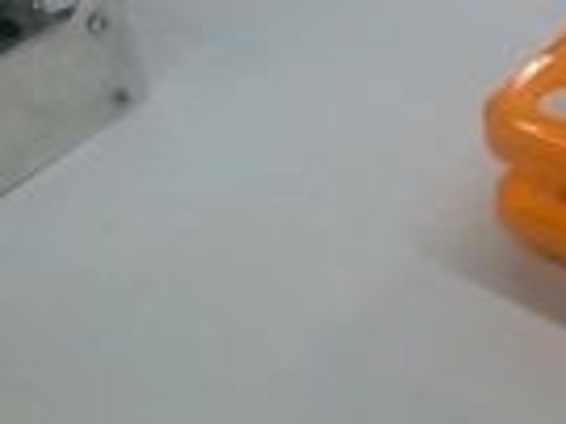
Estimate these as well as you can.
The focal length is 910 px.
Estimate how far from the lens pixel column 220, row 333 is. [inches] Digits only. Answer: 10.3
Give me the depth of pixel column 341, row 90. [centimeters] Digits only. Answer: 34.9
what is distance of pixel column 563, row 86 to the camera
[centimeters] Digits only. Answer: 24.2
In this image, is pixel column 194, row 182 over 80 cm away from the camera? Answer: nope
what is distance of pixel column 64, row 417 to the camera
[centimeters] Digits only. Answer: 24.5
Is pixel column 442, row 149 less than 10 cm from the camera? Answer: nope
